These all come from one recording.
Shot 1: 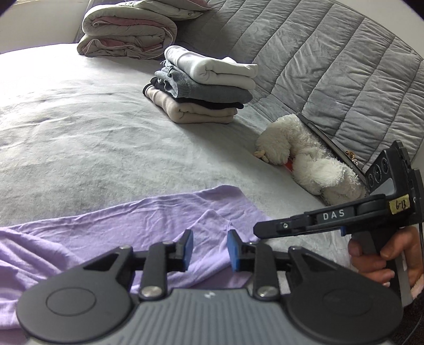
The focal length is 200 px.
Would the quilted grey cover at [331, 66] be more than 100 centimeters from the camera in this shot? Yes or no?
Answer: No.
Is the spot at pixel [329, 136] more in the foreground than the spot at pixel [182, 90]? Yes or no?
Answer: No.
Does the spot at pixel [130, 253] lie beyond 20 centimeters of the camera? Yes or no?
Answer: No.
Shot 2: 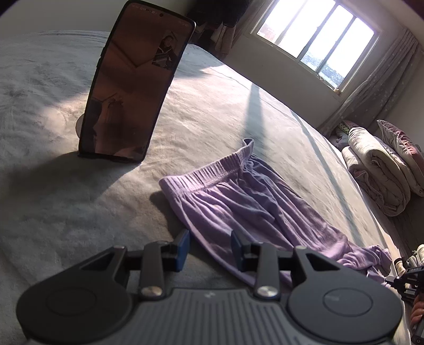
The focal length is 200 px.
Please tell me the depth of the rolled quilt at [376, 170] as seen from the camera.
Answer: Looking through the camera, the rolled quilt at [376, 170] is about 82.8 centimeters away.
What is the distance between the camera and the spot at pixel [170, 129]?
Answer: Along the camera's viewing axis, the spot at pixel [170, 129] is 27.4 centimeters out.
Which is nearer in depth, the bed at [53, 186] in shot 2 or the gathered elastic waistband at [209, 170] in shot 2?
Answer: Of the bed at [53, 186] in shot 2 and the gathered elastic waistband at [209, 170] in shot 2, the camera is closer to the bed.
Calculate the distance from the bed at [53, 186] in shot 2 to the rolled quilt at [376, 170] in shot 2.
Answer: From the bed at [53, 186] in shot 2 to the rolled quilt at [376, 170] in shot 2 it is 129.8 centimeters.
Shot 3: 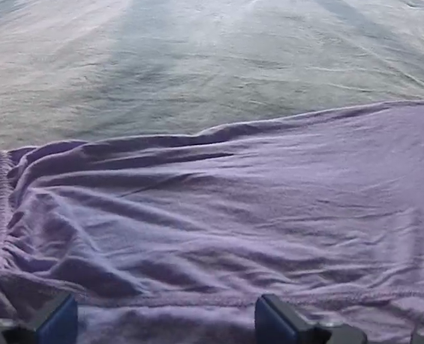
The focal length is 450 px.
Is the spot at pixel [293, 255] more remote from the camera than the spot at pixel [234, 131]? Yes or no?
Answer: No.
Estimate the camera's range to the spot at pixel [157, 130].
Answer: The camera sees the spot at pixel [157, 130] at a depth of 31.5 centimeters.
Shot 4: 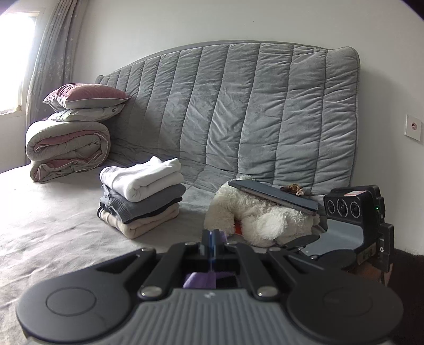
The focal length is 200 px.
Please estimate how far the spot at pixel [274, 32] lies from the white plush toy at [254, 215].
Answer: The spot at pixel [274, 32] and the white plush toy at [254, 215] sit about 74.9 centimeters from each other.
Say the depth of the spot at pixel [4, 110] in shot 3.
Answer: The camera is separated from the spot at pixel [4, 110] in shot 3 by 33.1 centimeters.
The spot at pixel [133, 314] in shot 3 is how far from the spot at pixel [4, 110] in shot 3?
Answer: distance from the spot at pixel [4, 110] in shot 3 to the spot at pixel [133, 314] in shot 3 is roughly 23.8 centimeters
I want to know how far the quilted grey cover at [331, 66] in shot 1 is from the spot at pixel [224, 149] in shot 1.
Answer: The vector from the quilted grey cover at [331, 66] in shot 1 to the spot at pixel [224, 149] in shot 1 has a length of 52.0 centimeters.
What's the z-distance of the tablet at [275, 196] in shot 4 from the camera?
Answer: Judging by eye, the tablet at [275, 196] in shot 4 is 48.7 centimeters from the camera.
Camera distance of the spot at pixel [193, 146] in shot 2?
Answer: The camera sees the spot at pixel [193, 146] in shot 2 at a depth of 27.2 centimeters.
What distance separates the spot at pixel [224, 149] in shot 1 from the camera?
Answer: In camera coordinates, the spot at pixel [224, 149] in shot 1 has a depth of 38.8 centimeters.
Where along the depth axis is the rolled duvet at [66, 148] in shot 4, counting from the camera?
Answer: The distance between the lens and the rolled duvet at [66, 148] in shot 4 is 82.2 centimeters.
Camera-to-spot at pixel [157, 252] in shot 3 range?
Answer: The distance from the camera to the spot at pixel [157, 252] in shot 3 is 20.1 centimeters.
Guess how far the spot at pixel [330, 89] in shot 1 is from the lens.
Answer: From where the picture was taken, the spot at pixel [330, 89] in shot 1 is about 49.7 centimeters away.
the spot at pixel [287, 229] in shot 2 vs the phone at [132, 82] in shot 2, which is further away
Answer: Depth comparison of the spot at pixel [287, 229] in shot 2 and the phone at [132, 82] in shot 2: the farther is the spot at pixel [287, 229] in shot 2.
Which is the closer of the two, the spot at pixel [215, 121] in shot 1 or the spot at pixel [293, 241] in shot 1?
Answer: Comparing the spot at pixel [215, 121] in shot 1 and the spot at pixel [293, 241] in shot 1, the smaller distance from the camera belongs to the spot at pixel [293, 241] in shot 1.
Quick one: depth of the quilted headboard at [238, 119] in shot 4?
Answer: Along the camera's viewing axis, the quilted headboard at [238, 119] in shot 4 is 69.8 centimeters out.
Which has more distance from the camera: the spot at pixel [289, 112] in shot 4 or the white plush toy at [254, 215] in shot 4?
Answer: Between the spot at pixel [289, 112] in shot 4 and the white plush toy at [254, 215] in shot 4, the one that lies farther from the camera is the spot at pixel [289, 112] in shot 4.
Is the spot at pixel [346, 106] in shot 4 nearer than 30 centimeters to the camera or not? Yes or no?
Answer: No.
